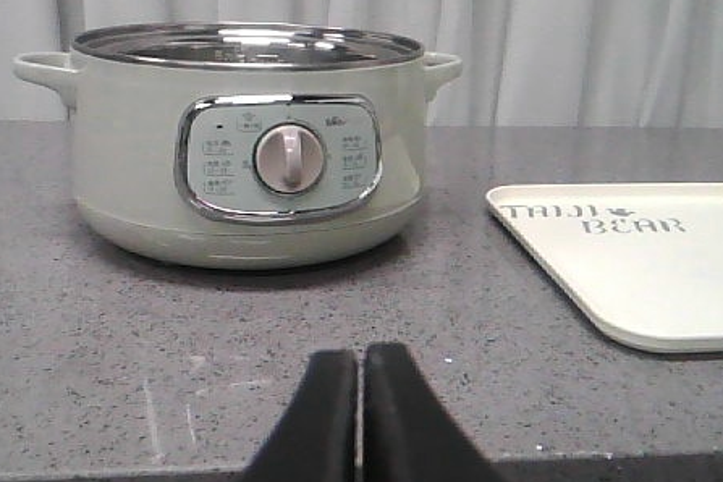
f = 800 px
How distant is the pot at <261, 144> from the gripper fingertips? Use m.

The fingertips are 0.329 m from the pot at <261, 144>.

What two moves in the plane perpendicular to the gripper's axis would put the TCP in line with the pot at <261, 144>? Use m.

The alignment correction needed for the pot at <261, 144> in gripper coordinates is 0.046 m left and 0.062 m down.

